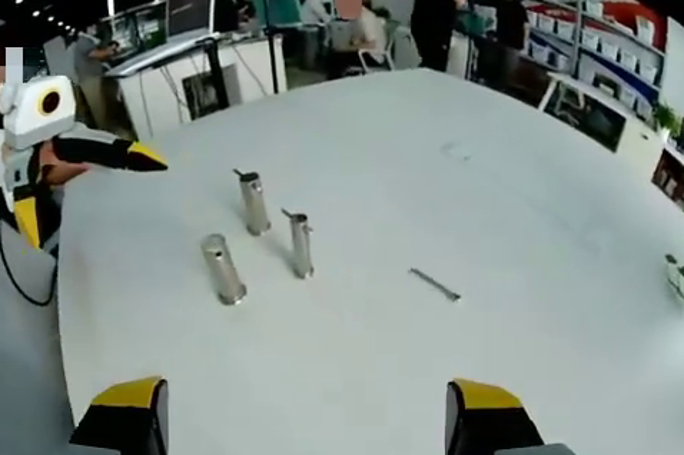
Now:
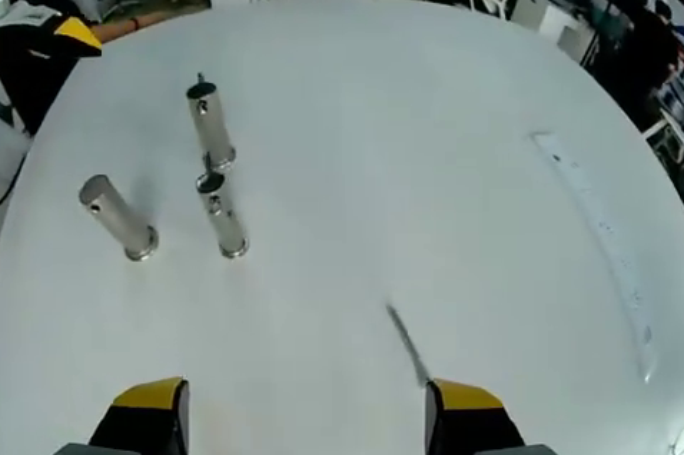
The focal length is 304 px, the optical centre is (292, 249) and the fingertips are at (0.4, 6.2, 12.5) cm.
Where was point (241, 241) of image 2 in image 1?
[309, 265]
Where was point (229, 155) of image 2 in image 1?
[267, 225]
